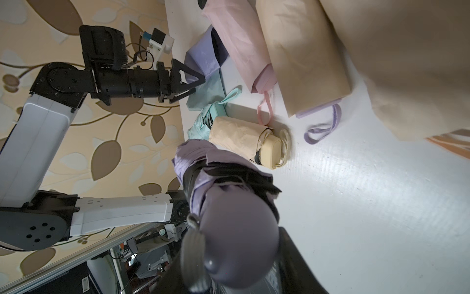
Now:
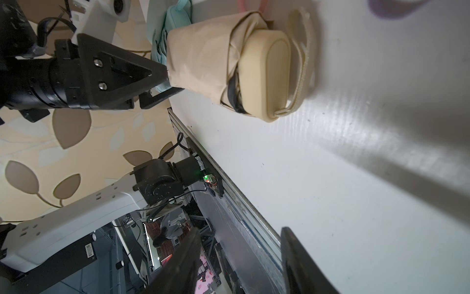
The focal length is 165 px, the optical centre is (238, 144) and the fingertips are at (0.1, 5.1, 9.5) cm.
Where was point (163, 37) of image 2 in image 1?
[207, 116]
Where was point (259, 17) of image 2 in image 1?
[270, 130]
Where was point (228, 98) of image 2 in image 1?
[254, 158]
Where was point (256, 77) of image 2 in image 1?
[268, 155]
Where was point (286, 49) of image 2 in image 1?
[279, 144]
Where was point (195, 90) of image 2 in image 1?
[235, 151]
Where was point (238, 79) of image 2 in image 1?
[259, 151]
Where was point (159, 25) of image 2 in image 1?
[206, 111]
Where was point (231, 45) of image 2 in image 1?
[259, 140]
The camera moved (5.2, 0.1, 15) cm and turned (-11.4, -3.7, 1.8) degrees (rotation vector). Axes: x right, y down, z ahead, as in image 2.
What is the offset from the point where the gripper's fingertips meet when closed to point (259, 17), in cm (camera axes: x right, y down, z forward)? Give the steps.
Match in image 1: (270, 130)
Lens distortion: small
Without the rotation = (270, 130) rotated by (11.4, 3.7, -1.8) degrees = (282, 94)
Disparity in y = 94 - 17 = 77 px
Pixels from centre = 94 - 144 = -50 px
Depth = (focal length * move down - pixels from centre * move ahead) / disparity = (165 * 0.1 - (-50) * 15) / 77 = (16.5 - (-750)) / 77 = 766.5 / 77 = 10.0 cm
Right of the camera ≈ 1.3 cm
Down from the camera ≈ -7.2 cm
Offset = (right, down, depth) - fingertips = (1.3, -7.2, 10.0) - (0.1, 5.1, 9.5) = (1.2, -12.3, 0.5) cm
Is that point where the fingertips would close? no
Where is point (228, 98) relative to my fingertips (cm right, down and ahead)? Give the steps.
Match in image 1: (254, 158)
Lens distortion: small
Without the rotation = (254, 158) rotated by (11.4, 3.7, -1.8) degrees = (265, 124)
Disparity in x = 265 - 228 = 37 px
Pixels from centre = 265 - 238 = 27 px
Depth = (focal length * move right - pixels from centre * move ahead) / disparity = (165 * 5.2 - 27 * 15) / 37 = (858 - 405) / 37 = 453 / 37 = 12.2 cm
Right of the camera ≈ -0.7 cm
Down from the camera ≈ -3.2 cm
Offset = (right, down, depth) - fingertips = (-0.7, -3.2, 12.2) - (0.1, 5.1, 9.5) = (-0.8, -8.3, 2.7) cm
Is that point where the fingertips would close? no
